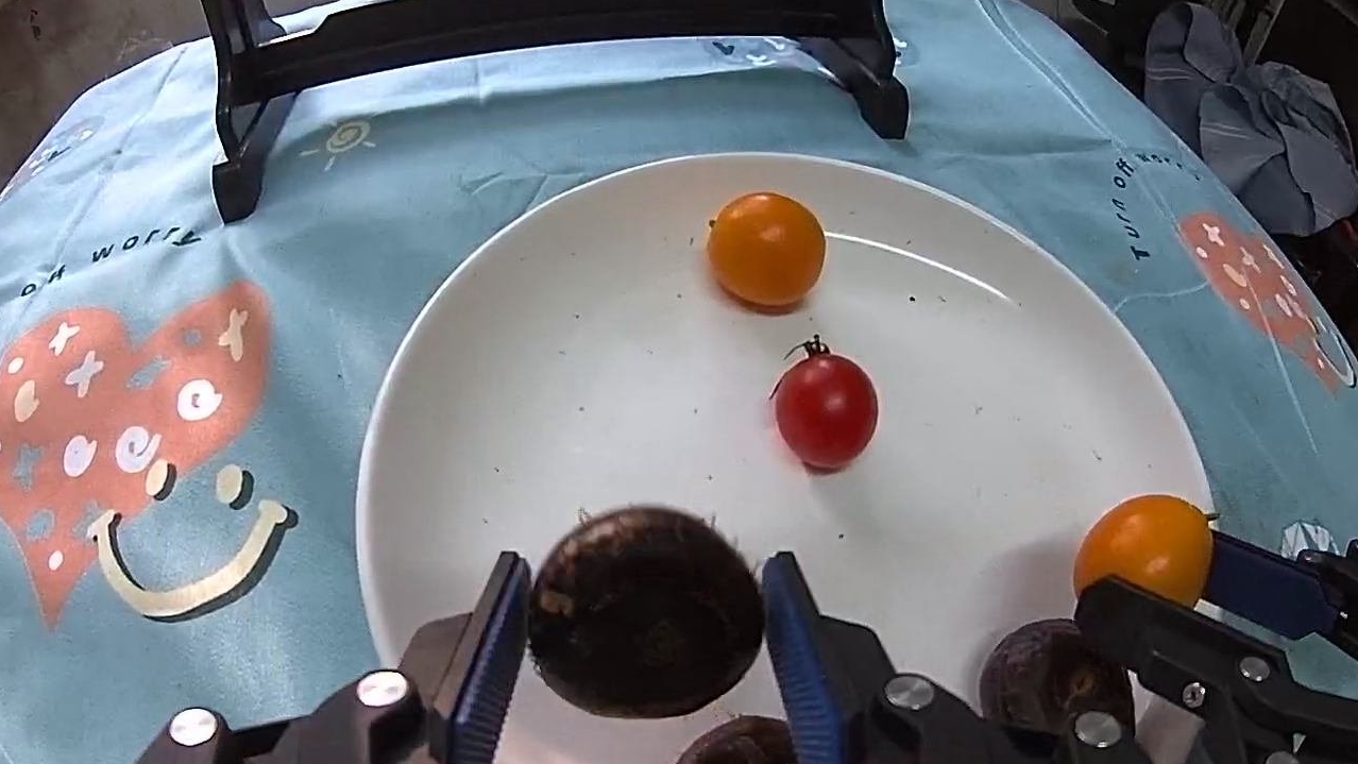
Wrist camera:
Operator: Grasp planning: width of the small orange tomato near (763, 241)?
Robot: About 3.9cm across.
Operator: What depth does the camera see the white oval plate near (580, 366) at?
Robot: It's 20.4cm away.
Operator: distance from the small orange tomato near (763, 241) to the white oval plate near (580, 366)?
Robot: I get 7.1cm.
Operator: What distance separates the small orange tomato near (763, 241) from the camera?
Robot: Somewhere near 20.4cm.
